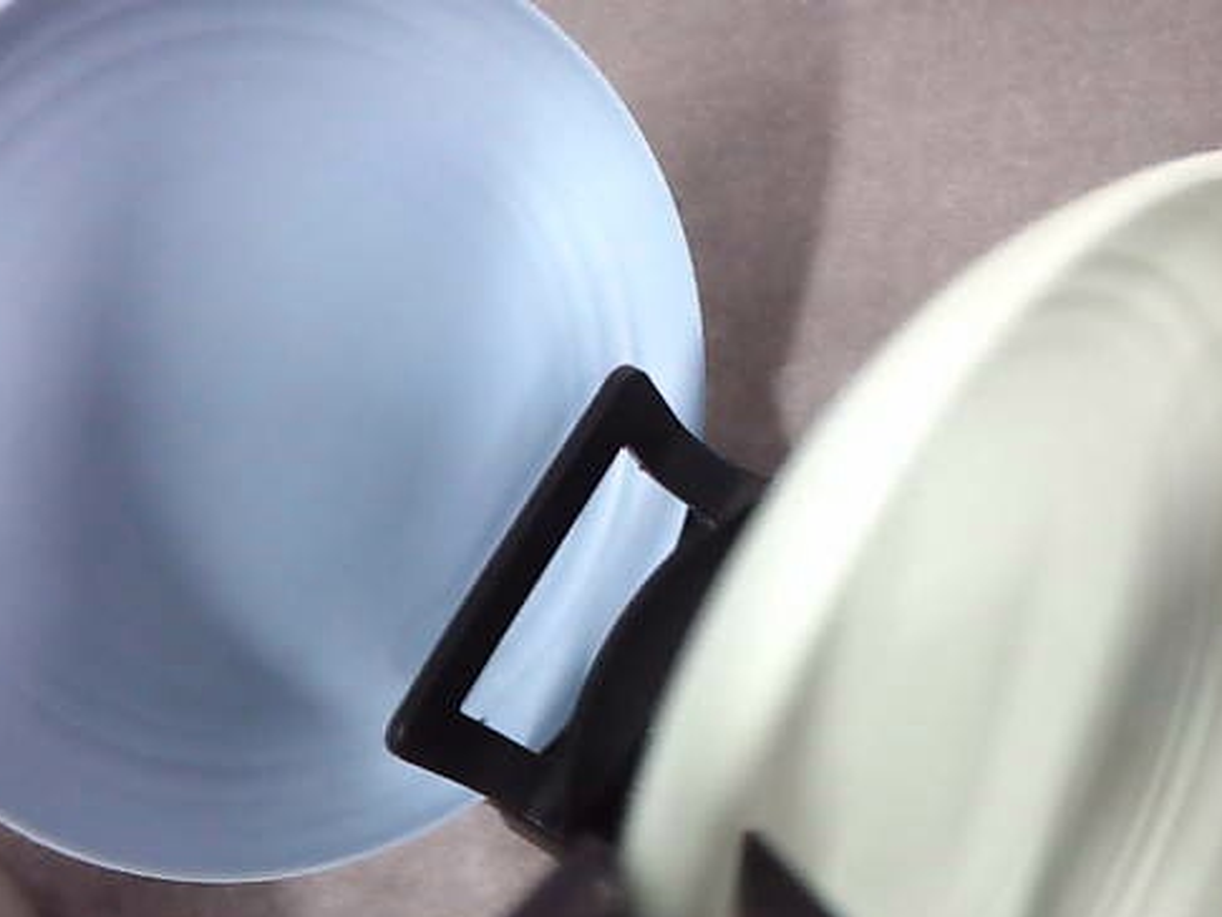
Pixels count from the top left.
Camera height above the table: 294 millimetres
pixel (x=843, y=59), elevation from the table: 0 millimetres
